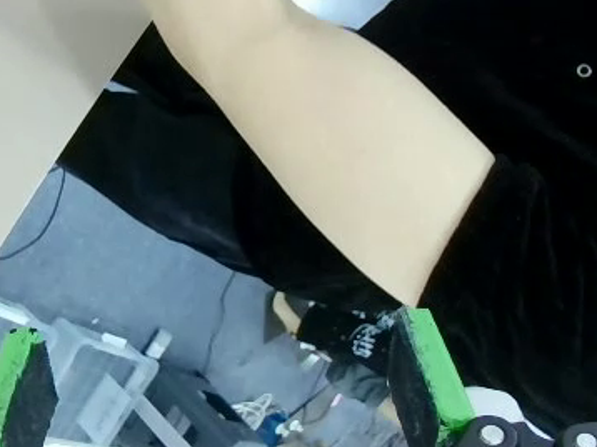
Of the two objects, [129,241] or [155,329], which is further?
[155,329]

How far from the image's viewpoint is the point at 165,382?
2054 millimetres

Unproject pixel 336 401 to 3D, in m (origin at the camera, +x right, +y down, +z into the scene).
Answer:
(0.216, 0.946, 3.161)

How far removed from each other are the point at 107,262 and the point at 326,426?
1.840 m

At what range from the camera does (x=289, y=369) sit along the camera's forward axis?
2811mm

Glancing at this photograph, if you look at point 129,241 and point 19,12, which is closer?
point 19,12

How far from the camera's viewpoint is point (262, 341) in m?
2.553

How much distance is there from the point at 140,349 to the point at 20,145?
1.644m

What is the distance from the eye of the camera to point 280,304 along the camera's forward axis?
251.2 centimetres

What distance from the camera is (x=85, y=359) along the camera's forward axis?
1.834 metres

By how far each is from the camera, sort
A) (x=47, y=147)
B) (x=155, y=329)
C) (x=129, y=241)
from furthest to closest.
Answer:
(x=155, y=329) → (x=129, y=241) → (x=47, y=147)

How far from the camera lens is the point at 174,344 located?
7.056ft

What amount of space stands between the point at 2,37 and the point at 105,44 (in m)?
0.104

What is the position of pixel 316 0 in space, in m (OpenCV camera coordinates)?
(0.075, -0.765, 2.009)

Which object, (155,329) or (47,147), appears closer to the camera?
(47,147)

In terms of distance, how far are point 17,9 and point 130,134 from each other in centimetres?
25.1

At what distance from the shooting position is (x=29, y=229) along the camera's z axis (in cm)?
154.3

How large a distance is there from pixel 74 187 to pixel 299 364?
160.3cm

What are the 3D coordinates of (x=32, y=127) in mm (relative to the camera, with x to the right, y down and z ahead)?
(-235, -85, 500)

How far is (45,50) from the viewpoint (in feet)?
1.575

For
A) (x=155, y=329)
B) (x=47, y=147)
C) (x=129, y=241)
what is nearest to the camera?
(x=47, y=147)

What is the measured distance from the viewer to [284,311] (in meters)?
2.515

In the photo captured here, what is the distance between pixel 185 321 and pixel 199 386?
0.269 metres
